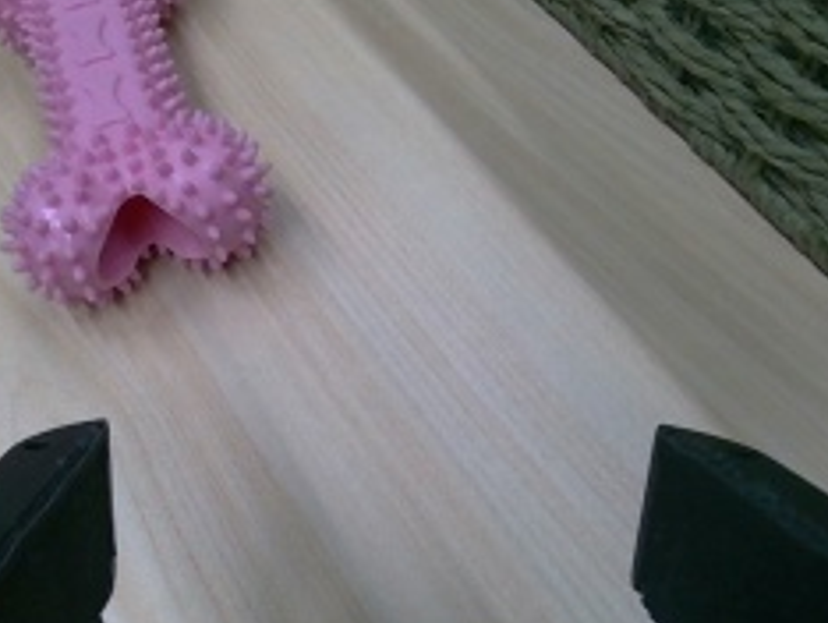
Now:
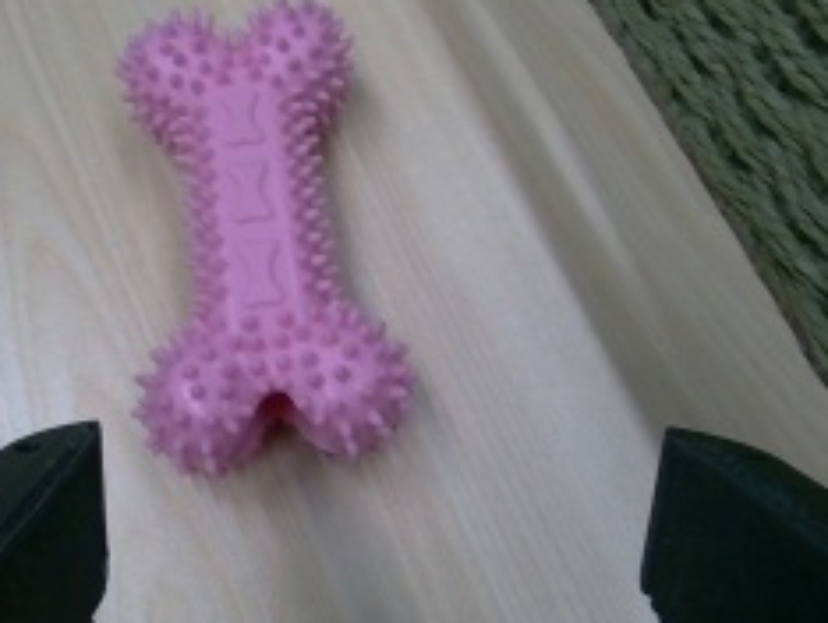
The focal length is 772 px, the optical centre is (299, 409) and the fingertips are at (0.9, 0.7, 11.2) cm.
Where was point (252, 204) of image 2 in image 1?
[93, 49]
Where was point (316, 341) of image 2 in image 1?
[163, 141]
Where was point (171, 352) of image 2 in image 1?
[29, 181]
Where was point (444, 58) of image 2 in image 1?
out of view
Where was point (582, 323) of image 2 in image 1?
[436, 126]
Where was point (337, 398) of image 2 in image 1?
[187, 181]
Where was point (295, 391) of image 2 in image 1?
[148, 187]
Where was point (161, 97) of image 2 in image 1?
out of view
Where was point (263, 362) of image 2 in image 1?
[116, 169]
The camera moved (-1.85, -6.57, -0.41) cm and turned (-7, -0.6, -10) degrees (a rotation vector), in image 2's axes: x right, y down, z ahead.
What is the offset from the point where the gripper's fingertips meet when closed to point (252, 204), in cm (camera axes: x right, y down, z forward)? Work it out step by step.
Match in image 1: (93, 49)
Lens distortion: small
Corrected for the turn = (93, 49) rotated by (7, 0.6, 10) degrees = (166, -105)
Disparity in y = -105 − 204 = -309 px
Pixels from centre = -105 − 409 = -514 px
Depth = (focal length × move down − pixels from centre × move ahead) ÷ disparity = (772 × (-6.57) − (-514) × (-0.41)) ÷ (-309) = (-5072.04 − 210.74) ÷ (-309) = -5282.78 ÷ (-309) = 17.1 cm
Right of the camera = (x − centre x) × depth ÷ focal length = (252 − 299) × 17.1 ÷ 772 = -1.0 cm
Down from the camera = (y − centre y) × depth ÷ focal length = (204 − 409) × 17.1 ÷ 772 = -4.5 cm
Offset = (right, down, depth) − fingertips = (-1.0, -4.5, 17.1) − (0.9, 0.7, 11.2) = (-1.9, -5.2, 5.9) cm
Is that point where the fingertips would close? no
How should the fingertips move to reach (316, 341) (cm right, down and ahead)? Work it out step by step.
Match in image 1: (163, 141)
Lens distortion: small
Corrected for the turn = (163, 141) rotated by (7, 0.6, 10) degrees = (224, 11)
Disparity in y = 11 − 341 = -330 px
Pixels from centre = 11 − 409 = -398 px
Depth = (focal length × move down − pixels from centre × move ahead) ÷ disparity = (772 × (-6.57) − (-398) × (-0.41)) ÷ (-330) = (-5072.04 − 163.18) ÷ (-330) = -5235.22 ÷ (-330) = 15.9 cm
Right of the camera = (x − centre x) × depth ÷ focal length = (316 − 299) × 15.9 ÷ 772 = 0.4 cm
Down from the camera = (y − centre y) × depth ÷ focal length = (341 − 409) × 15.9 ÷ 772 = -1.4 cm
Offset = (right, down, depth) − fingertips = (0.4, -1.4, 15.9) − (0.9, 0.7, 11.2) = (-0.5, -2.1, 4.7) cm
Is that point where the fingertips would close? no
